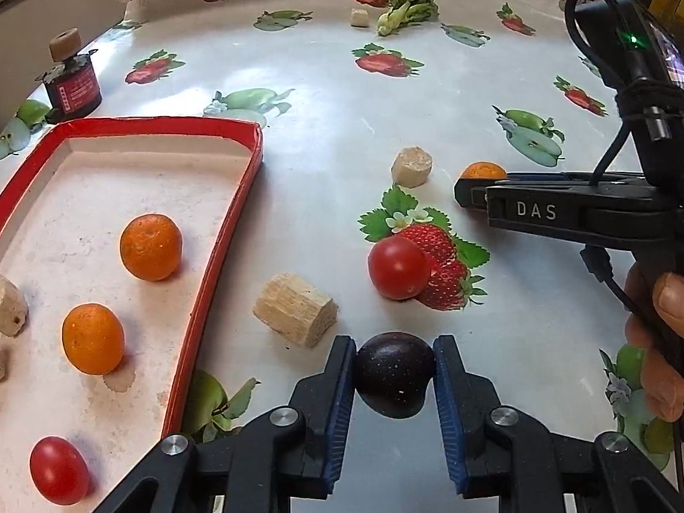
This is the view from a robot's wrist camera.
> If the photo is rotated 90 degrees clockwise, which ends up farther right: the red tomato at (400, 267) or the dark purple plum?
the red tomato
> A helper must lay a rope straight from the camera to one object. Which requires the longest rope, the dark purple plum or the red tomato at (400, 267)?
the red tomato
> If an editor dragged the two together until they overlapped, respecting occlusion by depth, which of the dark purple plum or the red tomato at (400, 267) would get covered?
the red tomato
